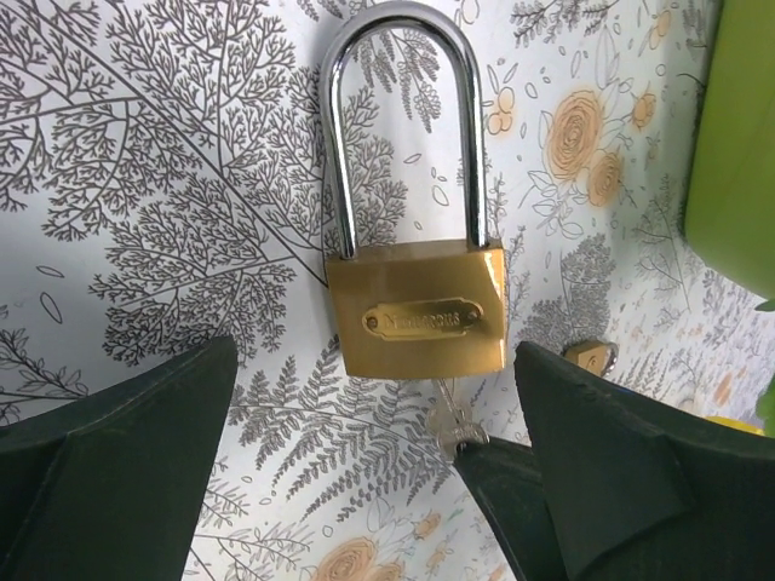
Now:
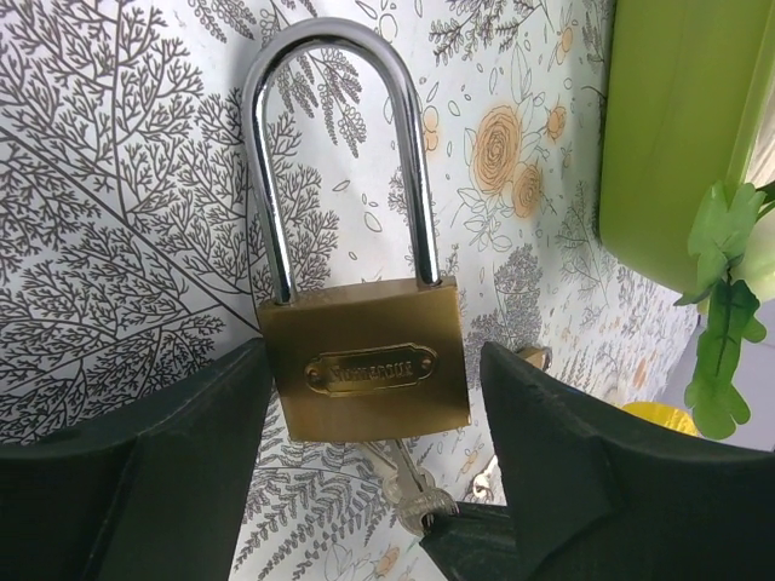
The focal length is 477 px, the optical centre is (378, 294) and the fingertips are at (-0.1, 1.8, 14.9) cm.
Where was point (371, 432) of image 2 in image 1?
[418, 372]
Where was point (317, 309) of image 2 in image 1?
[375, 264]
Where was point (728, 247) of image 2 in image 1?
out of view
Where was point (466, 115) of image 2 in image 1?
[544, 98]
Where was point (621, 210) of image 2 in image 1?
[710, 207]
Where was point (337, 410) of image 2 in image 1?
[390, 352]
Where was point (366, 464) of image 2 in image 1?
[415, 427]
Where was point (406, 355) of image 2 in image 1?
[454, 307]
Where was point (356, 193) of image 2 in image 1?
[426, 166]
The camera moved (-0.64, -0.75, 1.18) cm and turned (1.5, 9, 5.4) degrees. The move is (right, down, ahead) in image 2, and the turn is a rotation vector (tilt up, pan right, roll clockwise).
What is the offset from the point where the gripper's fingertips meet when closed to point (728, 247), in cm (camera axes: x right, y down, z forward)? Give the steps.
Same point in image 1: out of view, so can't triangulate
Depth by eye ≈ 24.7 cm
Right of the camera ≈ 18.4 cm
Down from the camera ≈ -2.5 cm
From the fingertips = (right, down, depth) − fingertips = (18.4, -2.5, 24.7) − (-0.1, 1.8, 14.9) = (18.5, -4.3, 9.8) cm
Between the fingers? no
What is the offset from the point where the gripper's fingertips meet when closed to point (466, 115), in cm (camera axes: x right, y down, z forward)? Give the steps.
Same point in image 1: (544, 98)
Lens distortion: small
Corrected for the turn = (544, 98) rotated by (-1.5, -9, -5.4) degrees = (445, 109)
Parallax in x = 445 − 466 = -21 px
Pixels from centre = 445 − 378 = 67 px
Depth = (focal length × move right − pixels from centre × move ahead) ÷ parallax = (477 × (-0.64) − 67 × 1.18) ÷ (-21) = (-305.28 − 79.06) ÷ (-21) = -384.34 ÷ (-21) = 18.3 cm
Right of the camera = (x − centre x) × depth ÷ focal length = (466 − 378) × 18.3 ÷ 477 = 3.4 cm
Down from the camera = (y − centre y) × depth ÷ focal length = (115 − 294) × 18.3 ÷ 477 = -6.9 cm
From the fingertips = (right, down, depth) − fingertips = (3.4, -6.9, 18.3) − (-0.1, 1.8, 14.9) = (3.5, -8.7, 3.4) cm
Between the fingers? no
